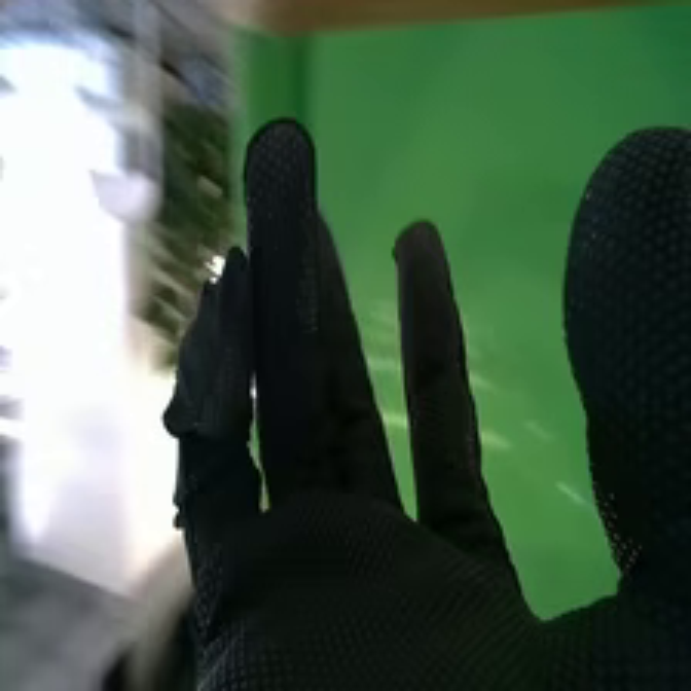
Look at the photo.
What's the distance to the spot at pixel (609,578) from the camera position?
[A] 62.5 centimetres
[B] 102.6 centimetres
B
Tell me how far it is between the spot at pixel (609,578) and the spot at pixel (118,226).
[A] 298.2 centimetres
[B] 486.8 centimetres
A
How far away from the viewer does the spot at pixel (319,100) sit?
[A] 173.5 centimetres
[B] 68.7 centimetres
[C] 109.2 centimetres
C
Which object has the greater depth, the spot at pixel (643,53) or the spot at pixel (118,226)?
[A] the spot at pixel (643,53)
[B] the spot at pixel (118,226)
B
